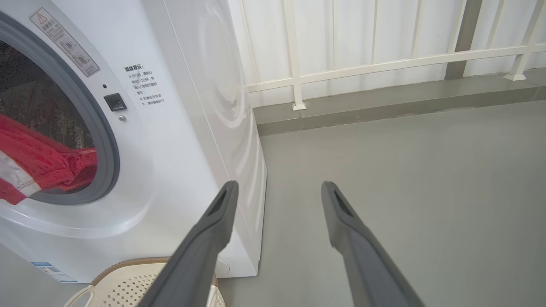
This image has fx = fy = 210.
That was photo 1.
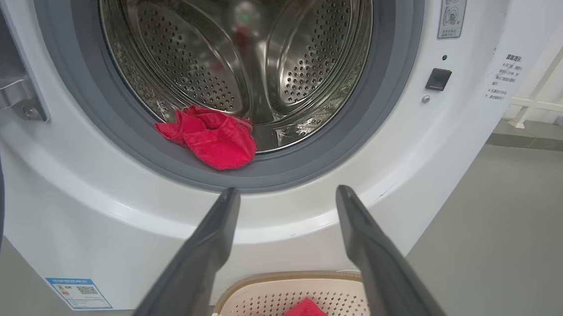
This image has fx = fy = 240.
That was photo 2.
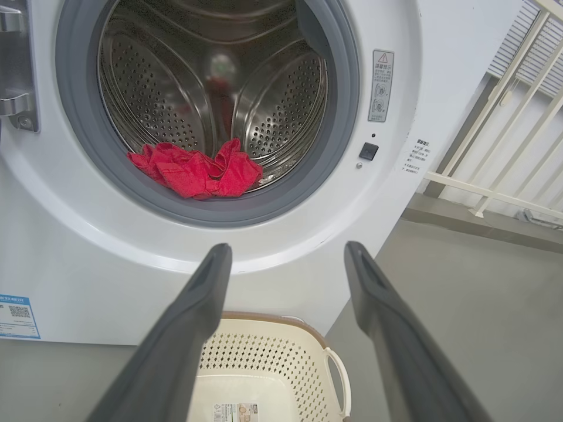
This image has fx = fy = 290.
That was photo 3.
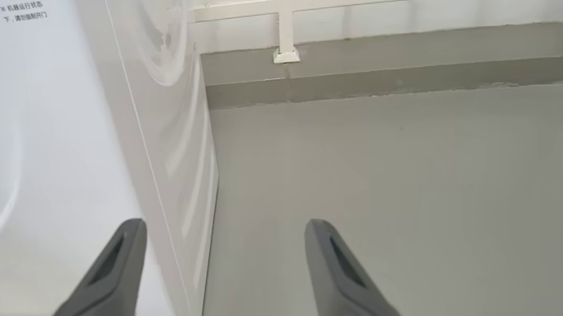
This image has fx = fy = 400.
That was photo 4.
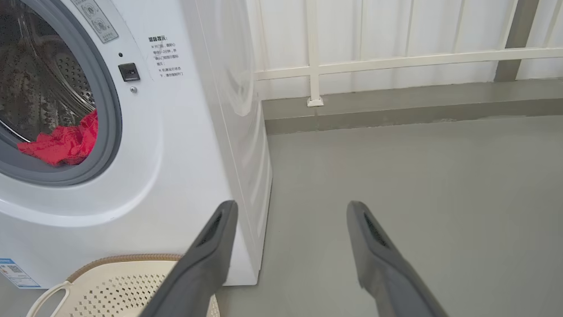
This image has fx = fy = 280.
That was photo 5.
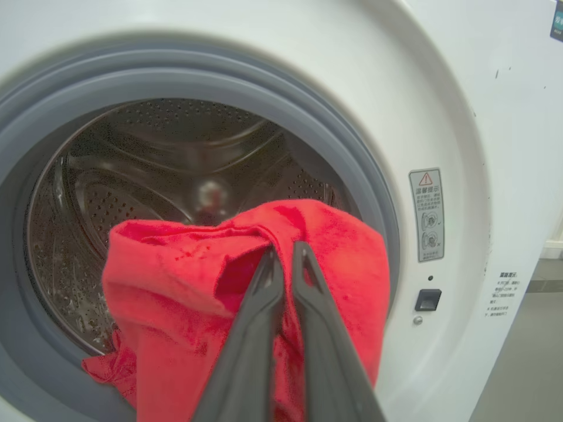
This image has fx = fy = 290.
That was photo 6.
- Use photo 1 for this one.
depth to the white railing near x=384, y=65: 109.2 cm.
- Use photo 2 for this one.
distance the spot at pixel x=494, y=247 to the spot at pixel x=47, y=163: 103.3 cm.
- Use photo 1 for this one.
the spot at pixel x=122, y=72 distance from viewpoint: 23.7 cm.
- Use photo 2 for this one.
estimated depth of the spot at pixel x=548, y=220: 81.5 cm.
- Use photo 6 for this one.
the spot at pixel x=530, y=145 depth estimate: 20.8 cm.
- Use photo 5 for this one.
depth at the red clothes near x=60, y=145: 51.2 cm.
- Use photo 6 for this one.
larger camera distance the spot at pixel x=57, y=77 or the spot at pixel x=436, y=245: The spot at pixel x=436, y=245.
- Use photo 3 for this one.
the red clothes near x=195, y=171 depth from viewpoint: 44.8 cm.
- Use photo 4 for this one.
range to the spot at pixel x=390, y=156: 93.3 cm.
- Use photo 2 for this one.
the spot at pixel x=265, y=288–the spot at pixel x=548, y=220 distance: 109.5 cm.
